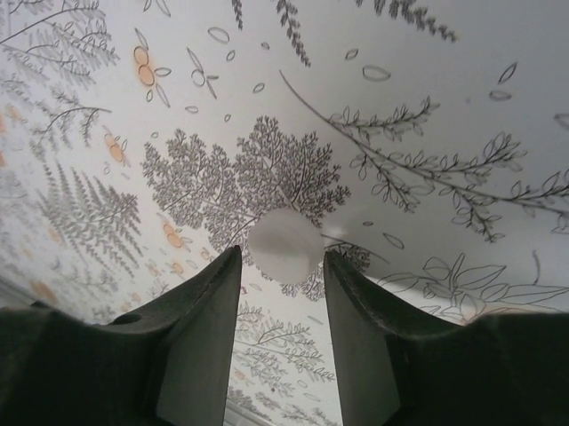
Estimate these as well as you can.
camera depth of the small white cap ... 15 centimeters.
